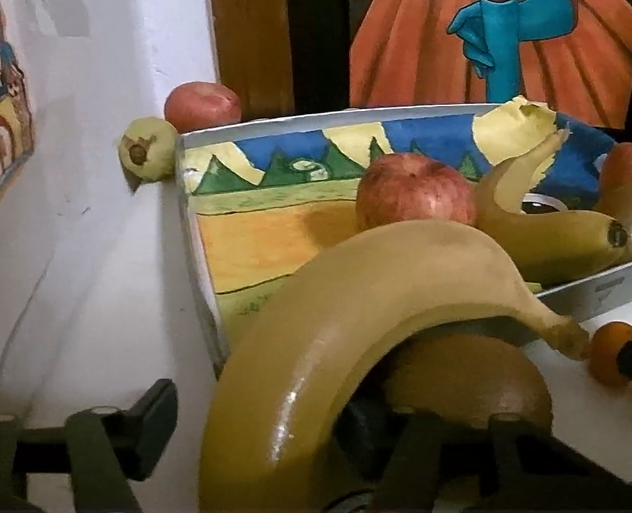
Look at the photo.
Camera-to-spot at pixel (149, 295) range? Answer: 9.5 inches
Find the distance between the spot at pixel (593, 262) and the spot at pixel (553, 183). Answer: 8.1 inches
What's the camera depth reading for the spot at pixel (360, 295)? Answer: 5.3 inches
Looking at this photo, what's the depth of the spot at pixel (450, 389)? Answer: 5.2 inches
Guess how far the spot at pixel (593, 262) is from the lens. Answer: 6.5 inches
is the spot at pixel (229, 370) nearer to camera compared to the spot at pixel (553, 183) Answer: yes
how far is it the spot at pixel (149, 295) to the spot at pixel (360, 295) Answer: 5.8 inches
Give me the range from the camera to the spot at pixel (318, 466). Answer: 4.6 inches
